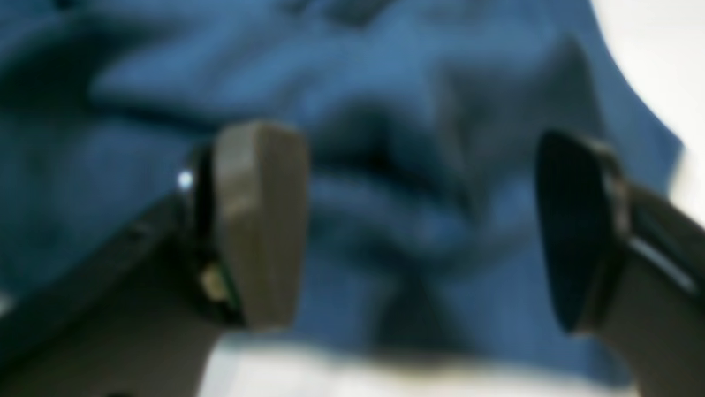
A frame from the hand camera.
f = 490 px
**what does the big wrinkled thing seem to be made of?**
soft fabric

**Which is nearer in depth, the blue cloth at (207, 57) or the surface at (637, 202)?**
The surface at (637, 202)

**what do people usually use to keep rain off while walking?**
an umbrella or a raincoat

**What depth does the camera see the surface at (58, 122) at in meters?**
0.161 m

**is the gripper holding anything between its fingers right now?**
doesn't look like it, the fingers are wide open

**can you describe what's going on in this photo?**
a rumpled blue cloth lies across a pale surface, filling most of the view. two dark gripper fingers reach in from the lower left and right. the whole picture is pretty blurry.

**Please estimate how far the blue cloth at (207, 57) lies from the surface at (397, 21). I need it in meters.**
0.063 m

